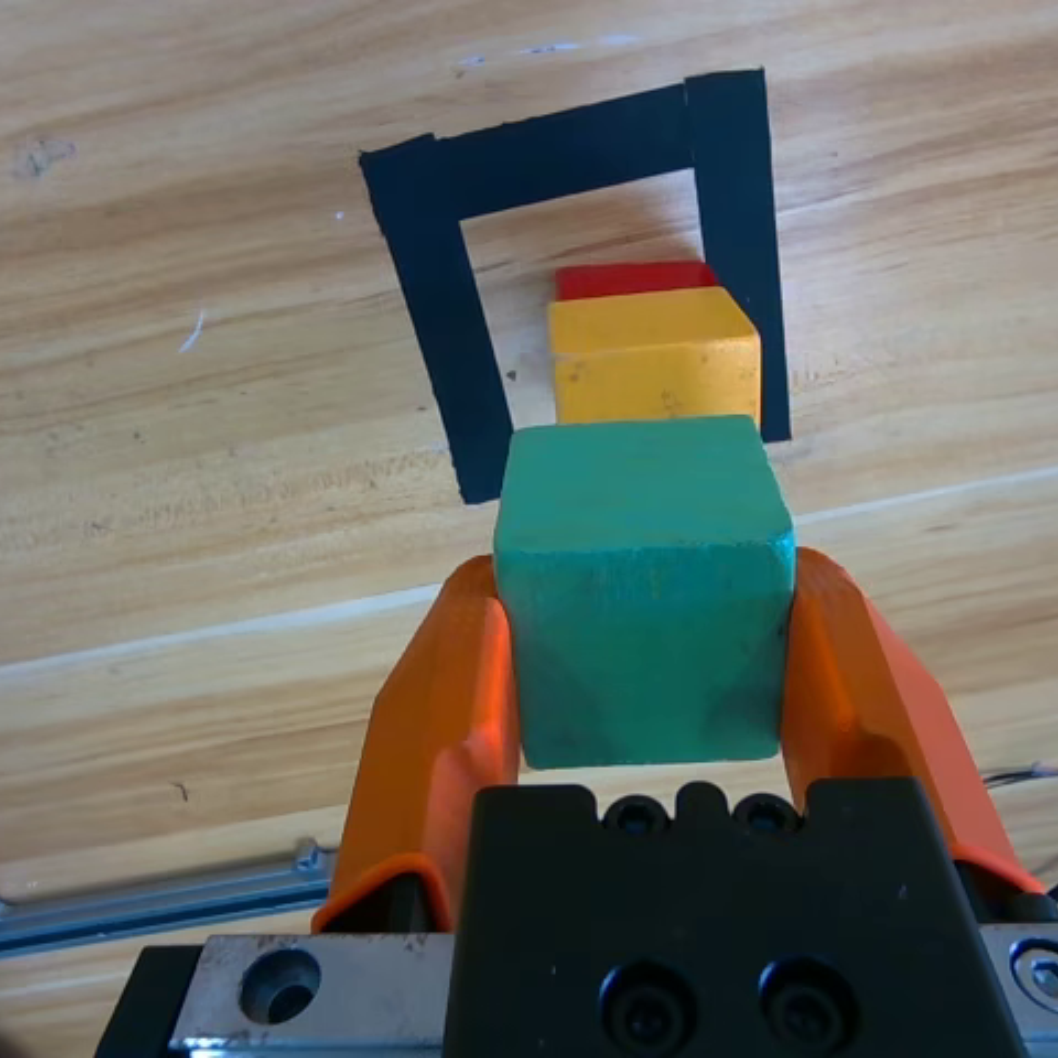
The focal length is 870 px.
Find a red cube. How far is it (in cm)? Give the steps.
Pixel: (633, 276)
Edges: (556, 284), (713, 274)
Span in pixels = sqrt((713 - 556)**2 + (284 - 274)**2) = 157 px
Physical span ~ 4.1 cm
Distance from the camera = focal length * physical span / span in pixels = 870 * 4.1 / 157 = 22.7 cm
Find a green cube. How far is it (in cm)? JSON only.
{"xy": [642, 583], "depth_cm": 12.5}
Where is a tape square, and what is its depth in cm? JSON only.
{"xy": [419, 285], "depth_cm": 23.4}
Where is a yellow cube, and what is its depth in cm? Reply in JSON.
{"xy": [653, 355], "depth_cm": 16.5}
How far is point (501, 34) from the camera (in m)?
0.20
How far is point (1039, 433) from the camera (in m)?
0.27
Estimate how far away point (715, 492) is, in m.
0.13
